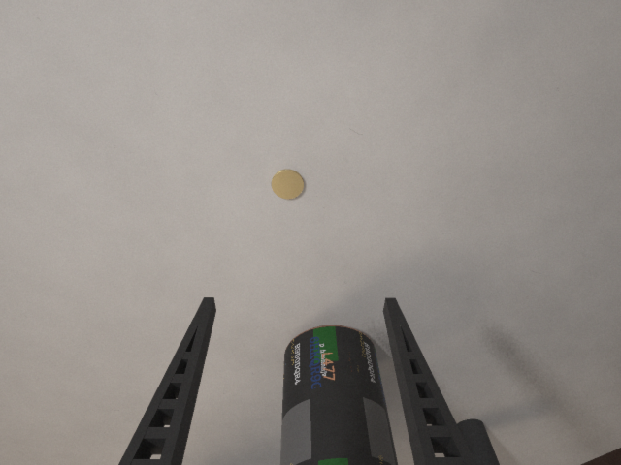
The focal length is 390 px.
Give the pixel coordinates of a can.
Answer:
(334,401)

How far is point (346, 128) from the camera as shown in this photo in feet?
0.69

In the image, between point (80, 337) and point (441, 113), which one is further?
point (80, 337)

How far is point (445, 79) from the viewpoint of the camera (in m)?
0.20

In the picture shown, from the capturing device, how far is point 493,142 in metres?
0.22

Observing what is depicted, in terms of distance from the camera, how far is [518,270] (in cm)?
27.2

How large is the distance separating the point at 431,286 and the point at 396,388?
12.6 centimetres

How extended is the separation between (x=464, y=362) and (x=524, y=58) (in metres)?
0.24

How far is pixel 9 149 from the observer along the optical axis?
21.2cm

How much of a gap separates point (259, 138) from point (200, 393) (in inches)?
9.80

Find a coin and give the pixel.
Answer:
[287, 183]

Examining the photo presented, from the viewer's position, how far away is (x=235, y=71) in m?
0.19

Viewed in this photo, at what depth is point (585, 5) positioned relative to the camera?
0.586 ft

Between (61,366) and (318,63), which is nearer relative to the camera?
(318,63)

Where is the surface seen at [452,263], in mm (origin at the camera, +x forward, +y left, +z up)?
(267, -98, -22)

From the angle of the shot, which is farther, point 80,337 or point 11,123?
point 80,337

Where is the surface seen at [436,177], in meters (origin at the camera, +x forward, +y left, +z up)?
(0.228, -0.074, 0.032)

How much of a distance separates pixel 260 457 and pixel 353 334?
0.741ft

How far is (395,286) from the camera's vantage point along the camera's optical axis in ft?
0.91
